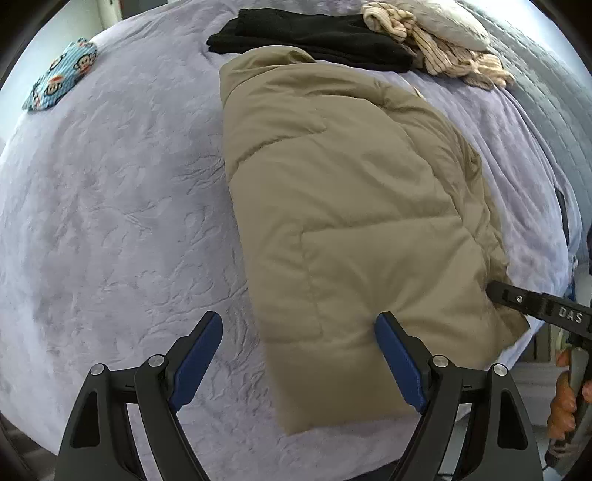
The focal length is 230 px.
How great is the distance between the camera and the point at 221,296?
19.4 cm

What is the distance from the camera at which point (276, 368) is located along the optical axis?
11.9 cm

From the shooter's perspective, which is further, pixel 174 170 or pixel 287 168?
pixel 174 170

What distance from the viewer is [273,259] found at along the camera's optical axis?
0.411ft

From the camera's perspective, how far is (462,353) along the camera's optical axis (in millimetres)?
117

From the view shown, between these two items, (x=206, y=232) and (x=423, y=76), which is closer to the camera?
(x=206, y=232)

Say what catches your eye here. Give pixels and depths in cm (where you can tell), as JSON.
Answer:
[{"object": "lavender bedspread", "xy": [110, 221], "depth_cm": 19.6}, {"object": "tan puffer jacket", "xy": [352, 207], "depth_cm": 12.7}, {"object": "cream striped garment", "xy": [437, 51]}, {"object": "grey pillow", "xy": [455, 26]}, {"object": "blue monkey-print cloth", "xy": [59, 74]}]

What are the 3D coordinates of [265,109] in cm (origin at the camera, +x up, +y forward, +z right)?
(10.7, 14.7, -2.5)

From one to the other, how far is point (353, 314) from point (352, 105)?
154mm

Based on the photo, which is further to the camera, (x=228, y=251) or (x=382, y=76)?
(x=382, y=76)

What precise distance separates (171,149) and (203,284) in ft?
0.573

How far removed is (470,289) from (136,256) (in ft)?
0.956

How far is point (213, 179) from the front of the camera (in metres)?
0.223

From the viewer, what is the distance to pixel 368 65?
1.224 ft

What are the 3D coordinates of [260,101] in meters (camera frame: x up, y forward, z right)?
(0.119, 0.150, -0.030)

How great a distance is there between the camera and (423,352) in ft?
0.243

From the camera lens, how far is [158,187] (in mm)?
214

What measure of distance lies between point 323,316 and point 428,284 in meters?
0.069
